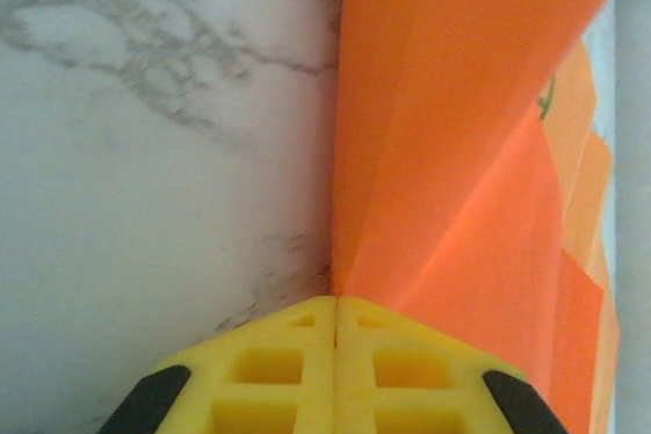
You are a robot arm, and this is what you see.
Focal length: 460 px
Where do I need to move, side to side and up and down, to be pointing at the orange paper at (462, 113)? Roughly is fine.
Answer: right: 3 cm, up: 3 cm
Would the hand remain short of the orange paper at (462, 113) following a 7 cm forward move along its axis? Reply YES or NO.
Answer: NO
